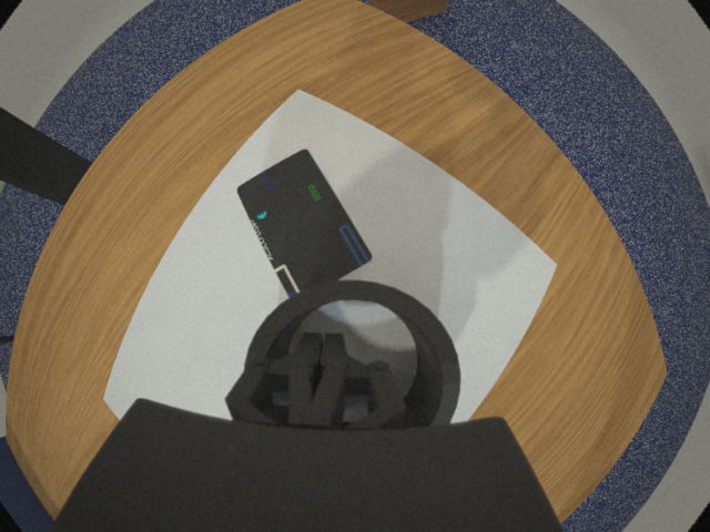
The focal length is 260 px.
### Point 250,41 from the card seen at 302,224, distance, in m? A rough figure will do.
roughly 0.21 meters

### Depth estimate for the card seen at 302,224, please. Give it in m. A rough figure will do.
roughly 0.15 meters

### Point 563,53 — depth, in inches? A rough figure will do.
roughly 50 inches

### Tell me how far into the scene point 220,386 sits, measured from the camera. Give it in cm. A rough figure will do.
roughly 14 centimeters

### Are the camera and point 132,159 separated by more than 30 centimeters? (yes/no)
no

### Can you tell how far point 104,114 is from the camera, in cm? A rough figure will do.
roughly 118 centimeters

